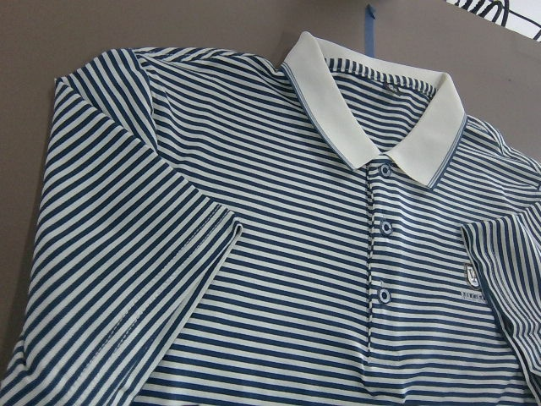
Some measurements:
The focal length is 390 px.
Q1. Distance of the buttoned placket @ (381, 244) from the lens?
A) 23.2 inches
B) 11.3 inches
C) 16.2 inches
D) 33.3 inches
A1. B) 11.3 inches

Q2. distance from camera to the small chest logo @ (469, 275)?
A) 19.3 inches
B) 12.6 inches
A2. B) 12.6 inches

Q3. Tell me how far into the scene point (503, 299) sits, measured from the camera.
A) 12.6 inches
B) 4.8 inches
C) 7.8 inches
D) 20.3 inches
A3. A) 12.6 inches

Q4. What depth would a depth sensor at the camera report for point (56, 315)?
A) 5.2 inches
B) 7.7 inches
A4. B) 7.7 inches

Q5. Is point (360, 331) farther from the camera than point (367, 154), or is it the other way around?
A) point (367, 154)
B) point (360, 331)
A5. A) point (367, 154)

